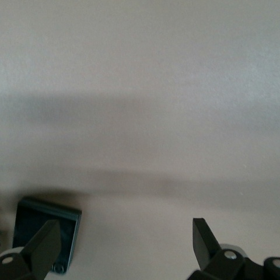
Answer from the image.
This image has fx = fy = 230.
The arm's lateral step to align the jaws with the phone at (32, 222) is 11.1 cm to the left.
